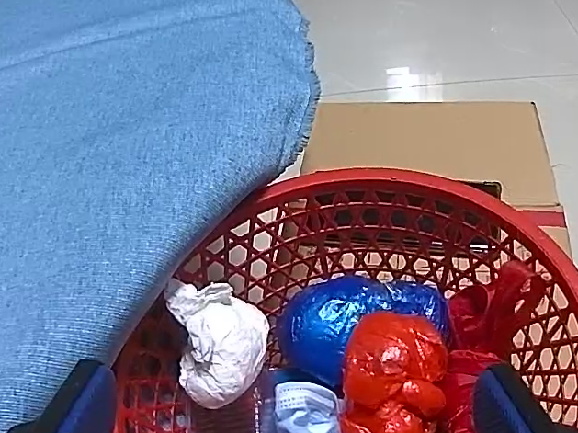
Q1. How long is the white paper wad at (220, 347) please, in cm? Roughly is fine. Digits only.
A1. 6

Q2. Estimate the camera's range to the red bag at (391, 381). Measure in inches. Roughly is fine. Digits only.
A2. 10

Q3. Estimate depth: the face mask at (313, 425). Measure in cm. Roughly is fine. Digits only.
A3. 27

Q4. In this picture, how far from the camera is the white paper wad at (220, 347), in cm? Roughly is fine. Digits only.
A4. 27

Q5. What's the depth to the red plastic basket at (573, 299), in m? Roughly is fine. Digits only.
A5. 0.24

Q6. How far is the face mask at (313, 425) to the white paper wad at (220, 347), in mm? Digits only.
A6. 63

